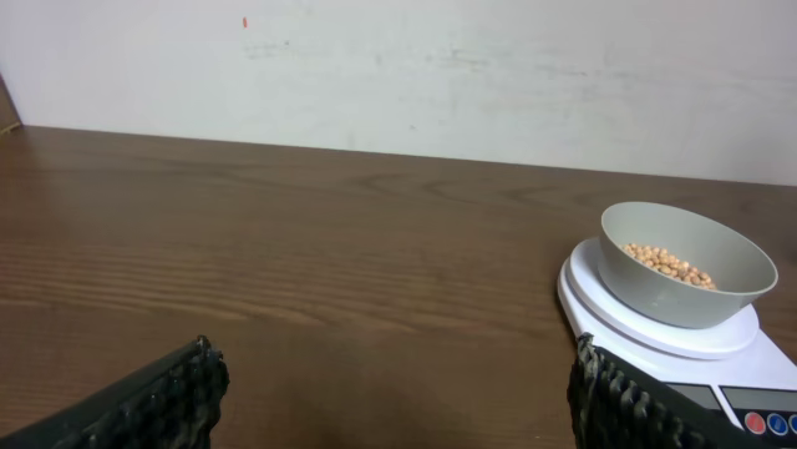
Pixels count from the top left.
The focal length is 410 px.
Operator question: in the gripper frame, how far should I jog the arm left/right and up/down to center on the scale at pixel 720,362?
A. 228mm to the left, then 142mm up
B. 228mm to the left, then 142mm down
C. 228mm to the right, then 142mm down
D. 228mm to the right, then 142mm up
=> C. 228mm to the right, then 142mm down
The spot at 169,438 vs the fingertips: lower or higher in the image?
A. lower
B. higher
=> A. lower
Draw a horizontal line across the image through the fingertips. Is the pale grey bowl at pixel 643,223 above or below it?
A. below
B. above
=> B. above
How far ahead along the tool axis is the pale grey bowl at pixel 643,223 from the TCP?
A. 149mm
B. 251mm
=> B. 251mm
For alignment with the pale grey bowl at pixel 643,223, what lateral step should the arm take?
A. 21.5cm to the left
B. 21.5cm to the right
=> B. 21.5cm to the right
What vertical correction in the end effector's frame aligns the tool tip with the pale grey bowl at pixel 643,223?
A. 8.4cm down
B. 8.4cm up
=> A. 8.4cm down
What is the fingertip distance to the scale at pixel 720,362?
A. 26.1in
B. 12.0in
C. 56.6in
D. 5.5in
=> B. 12.0in
